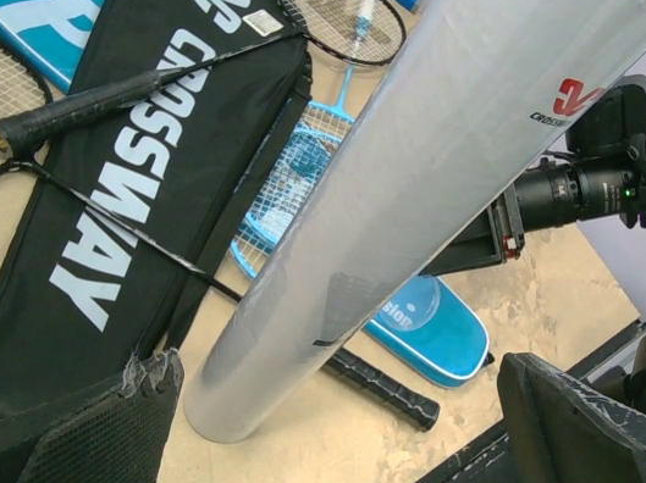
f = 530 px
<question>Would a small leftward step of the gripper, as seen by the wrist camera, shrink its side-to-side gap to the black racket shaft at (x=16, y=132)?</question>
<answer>yes</answer>
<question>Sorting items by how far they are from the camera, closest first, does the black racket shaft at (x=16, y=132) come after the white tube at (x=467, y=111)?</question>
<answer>yes</answer>
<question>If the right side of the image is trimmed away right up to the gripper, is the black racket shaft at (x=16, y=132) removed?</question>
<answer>no</answer>
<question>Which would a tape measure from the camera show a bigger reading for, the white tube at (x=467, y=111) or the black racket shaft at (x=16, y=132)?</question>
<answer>the black racket shaft</answer>
